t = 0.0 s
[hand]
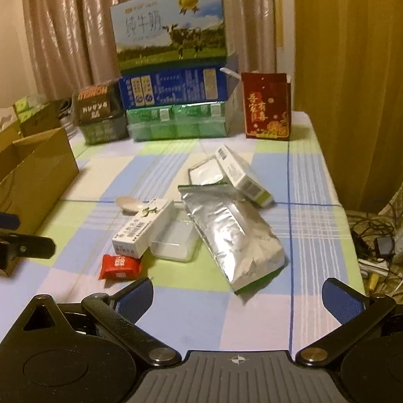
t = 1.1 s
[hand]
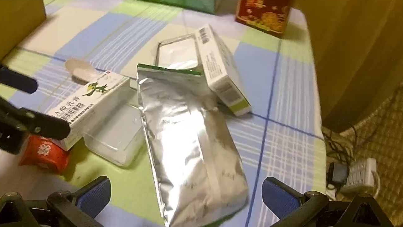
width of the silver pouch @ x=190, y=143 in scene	8.0 centimeters
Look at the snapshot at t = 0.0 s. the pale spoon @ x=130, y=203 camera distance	44.0 centimeters
